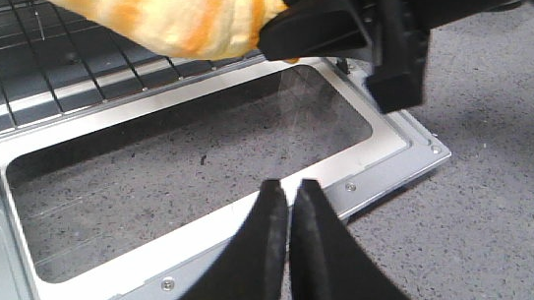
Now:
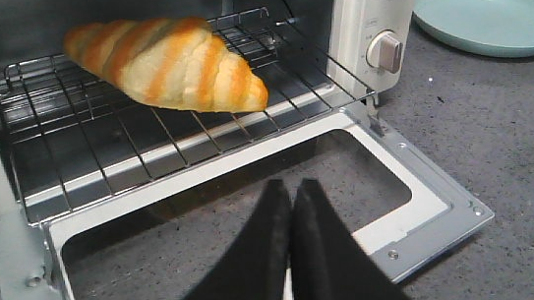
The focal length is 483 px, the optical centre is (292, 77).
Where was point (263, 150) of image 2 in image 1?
[225, 81]
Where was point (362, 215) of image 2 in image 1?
[322, 150]
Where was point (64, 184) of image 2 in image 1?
[9, 103]
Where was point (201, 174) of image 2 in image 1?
[159, 101]
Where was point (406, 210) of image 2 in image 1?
[366, 145]
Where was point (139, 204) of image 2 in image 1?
[92, 127]
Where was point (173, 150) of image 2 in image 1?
[131, 75]
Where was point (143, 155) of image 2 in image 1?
[98, 79]
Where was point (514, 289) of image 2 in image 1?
[463, 225]
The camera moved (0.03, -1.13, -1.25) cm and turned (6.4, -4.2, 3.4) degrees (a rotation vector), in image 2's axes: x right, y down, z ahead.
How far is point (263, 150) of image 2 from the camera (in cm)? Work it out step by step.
Same point in image 1: (225, 81)
Lens distortion: small
Without the rotation = (225, 81) rotated by (-6.4, 4.2, -3.4) degrees = (262, 138)
Shift in y = 138 − 150 = -12 px
Pixels from centre = 138 − 77 = 61 px
Depth = (focal length × move down − pixels from centre × move ahead) / shift = (483 × (-1.13) − 61 × (-1.25)) / (-12) = (-545.79 − (-76.25)) / (-12) = -469.54 / (-12) = 39.1 cm
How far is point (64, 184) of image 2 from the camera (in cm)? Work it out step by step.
Same point in image 1: (9, 103)
Lens distortion: small
Without the rotation = (9, 103) rotated by (-6.4, 4.2, -3.4) degrees = (55, 171)
Shift in y = 171 − 184 = -13 px
Pixels from centre = 171 − 77 = 94 px
Depth = (focal length × move down − pixels from centre × move ahead) / shift = (483 × (-1.13) − 94 × (-1.25)) / (-13) = (-545.79 − (-117.5)) / (-13) = -428.29 / (-13) = 32.9 cm
